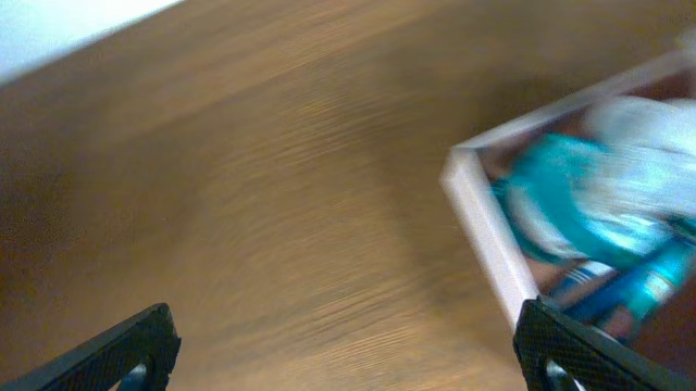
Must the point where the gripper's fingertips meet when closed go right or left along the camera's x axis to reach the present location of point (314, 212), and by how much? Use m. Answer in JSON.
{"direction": "left", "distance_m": 0.031}

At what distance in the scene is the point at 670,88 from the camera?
0.808 ft

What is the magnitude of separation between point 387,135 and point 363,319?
174 mm

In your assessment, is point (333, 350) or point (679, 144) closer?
point (679, 144)

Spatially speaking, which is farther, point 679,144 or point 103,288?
point 103,288

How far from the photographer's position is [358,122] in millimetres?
353

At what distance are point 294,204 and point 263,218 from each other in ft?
0.111

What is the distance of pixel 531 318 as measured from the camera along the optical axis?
89mm

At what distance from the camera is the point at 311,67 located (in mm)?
374

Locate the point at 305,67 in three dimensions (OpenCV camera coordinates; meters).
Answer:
(-0.046, -0.137, 0.375)

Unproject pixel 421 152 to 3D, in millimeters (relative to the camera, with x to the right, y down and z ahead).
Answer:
(69, -42, 336)

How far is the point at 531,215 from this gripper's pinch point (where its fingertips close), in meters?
0.181

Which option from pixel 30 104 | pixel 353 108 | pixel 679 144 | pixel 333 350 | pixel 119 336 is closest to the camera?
pixel 119 336

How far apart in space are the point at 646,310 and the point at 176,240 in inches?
16.30

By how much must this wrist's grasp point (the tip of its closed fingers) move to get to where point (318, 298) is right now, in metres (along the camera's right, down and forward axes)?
(-0.027, 0.060, 0.230)

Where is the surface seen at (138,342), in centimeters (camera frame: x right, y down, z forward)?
(-4.7, 3.3, 7.9)

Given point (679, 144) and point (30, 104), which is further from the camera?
point (30, 104)

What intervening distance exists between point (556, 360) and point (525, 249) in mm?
222

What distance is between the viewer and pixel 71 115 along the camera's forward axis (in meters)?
0.413

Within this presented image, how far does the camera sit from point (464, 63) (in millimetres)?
347

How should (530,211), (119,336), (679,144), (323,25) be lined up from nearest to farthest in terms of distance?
(119,336) → (679,144) → (530,211) → (323,25)

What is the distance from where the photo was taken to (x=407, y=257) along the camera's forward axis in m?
0.319

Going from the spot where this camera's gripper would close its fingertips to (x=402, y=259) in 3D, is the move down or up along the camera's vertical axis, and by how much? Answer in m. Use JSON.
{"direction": "down", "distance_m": 0.023}

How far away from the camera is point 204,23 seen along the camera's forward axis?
408 millimetres

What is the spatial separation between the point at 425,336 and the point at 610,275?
0.508ft

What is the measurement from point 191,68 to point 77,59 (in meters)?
0.160

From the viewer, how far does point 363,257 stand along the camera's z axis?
0.326 m
